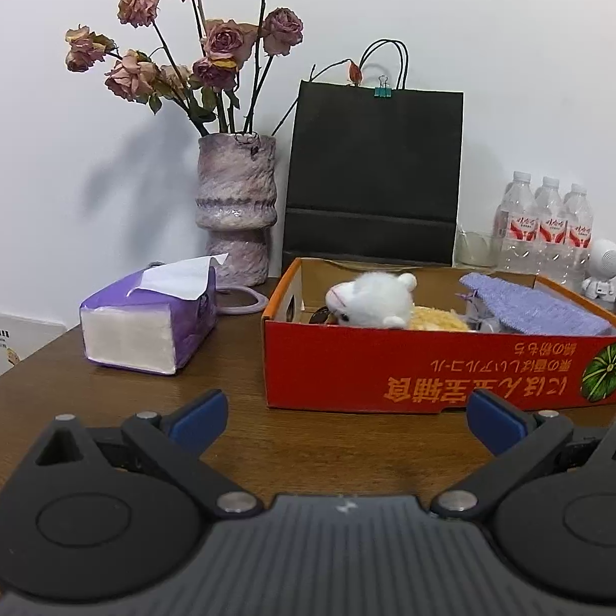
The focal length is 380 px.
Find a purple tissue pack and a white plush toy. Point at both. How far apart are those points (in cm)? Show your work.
Purple tissue pack: at (136, 330), depth ≈ 28.8 cm
White plush toy: at (376, 298), depth ≈ 25.9 cm
Difference across the image ≈ 20.4 cm
Depth difference = 28.8 − 25.9 = 2.9 cm
Total distance = √(difference across the image² + depth difference²) = √(20.4² + 2.9²) = 20.6 cm
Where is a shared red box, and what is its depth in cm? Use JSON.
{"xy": [318, 366], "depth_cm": 26.1}
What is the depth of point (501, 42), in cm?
55.1
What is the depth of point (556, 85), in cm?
56.9
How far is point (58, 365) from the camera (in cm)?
28.9
